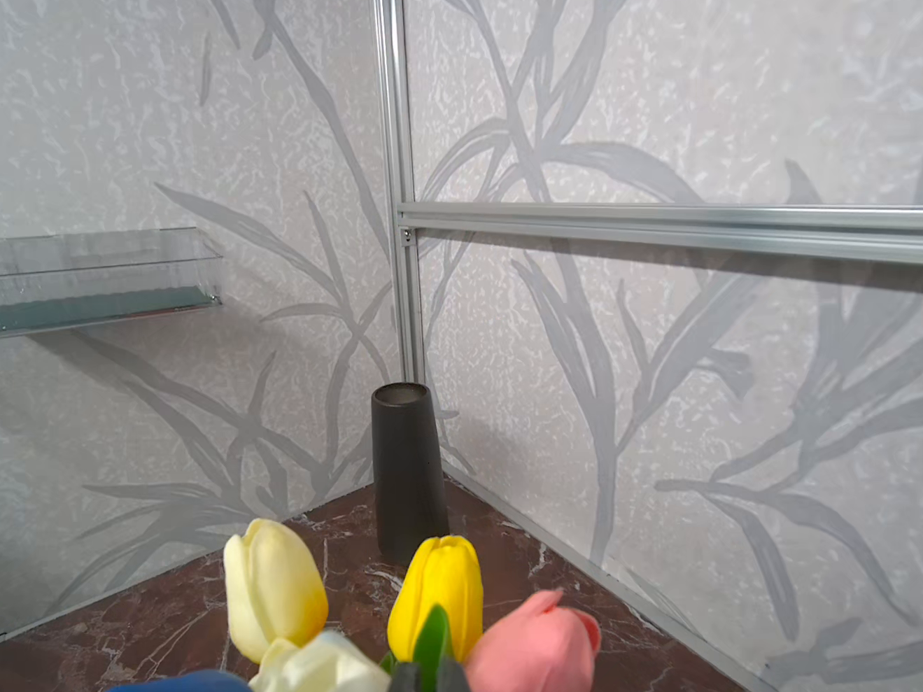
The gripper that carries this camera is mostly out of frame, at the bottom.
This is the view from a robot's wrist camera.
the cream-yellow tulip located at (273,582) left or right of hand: left
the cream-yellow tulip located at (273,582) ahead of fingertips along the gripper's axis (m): 0.050
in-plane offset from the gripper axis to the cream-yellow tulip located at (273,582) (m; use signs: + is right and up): [-0.046, -0.025]
